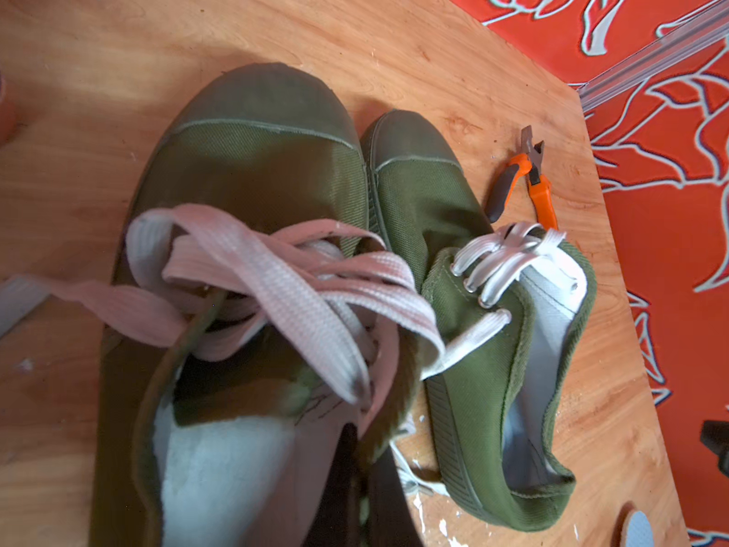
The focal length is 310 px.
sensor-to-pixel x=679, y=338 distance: 50 cm
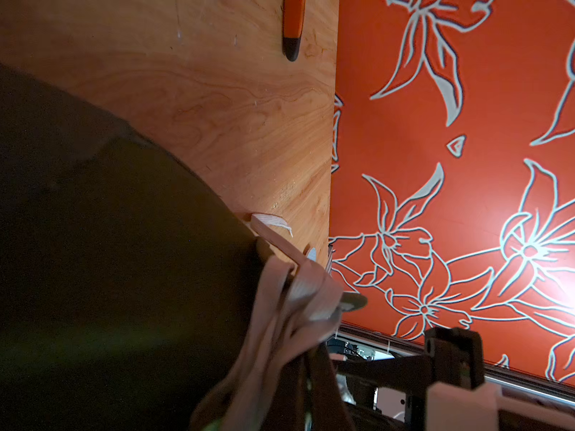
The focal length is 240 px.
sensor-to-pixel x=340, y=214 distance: 64 cm
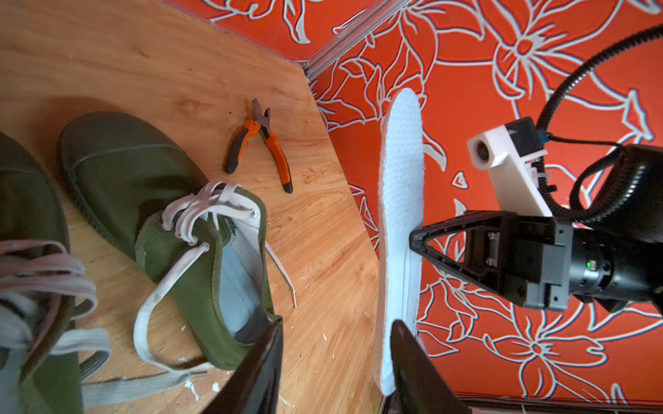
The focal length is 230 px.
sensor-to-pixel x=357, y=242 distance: 57 cm
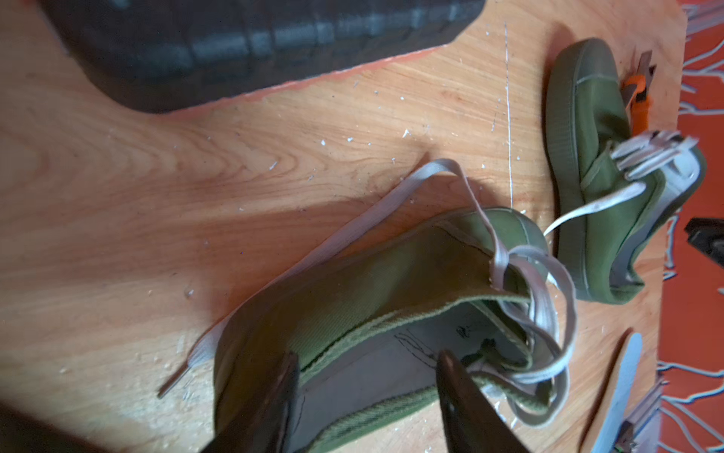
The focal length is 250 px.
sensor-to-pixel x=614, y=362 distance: 42 cm
